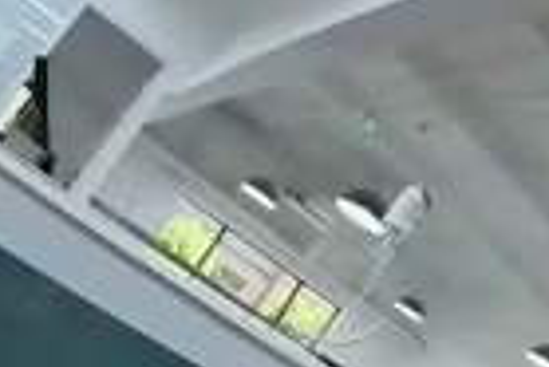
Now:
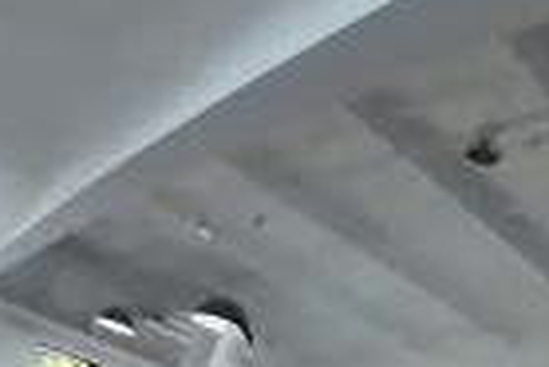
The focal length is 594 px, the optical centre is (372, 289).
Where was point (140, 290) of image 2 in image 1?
[289, 168]
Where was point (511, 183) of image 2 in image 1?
out of view
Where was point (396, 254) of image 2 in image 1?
[547, 195]
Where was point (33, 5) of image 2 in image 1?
out of view
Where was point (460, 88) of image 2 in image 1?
out of view
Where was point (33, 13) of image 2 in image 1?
out of view
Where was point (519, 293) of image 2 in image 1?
out of view
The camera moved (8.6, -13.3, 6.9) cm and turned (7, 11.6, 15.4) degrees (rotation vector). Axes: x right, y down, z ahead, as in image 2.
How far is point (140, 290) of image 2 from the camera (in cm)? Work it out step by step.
In image 1: (289, 168)
Lens distortion: too large to triangulate
Estimated depth ≈ 711.7 cm
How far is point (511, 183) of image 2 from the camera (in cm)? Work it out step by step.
In image 1: out of view, so can't triangulate
Estimated depth ≈ 452.0 cm
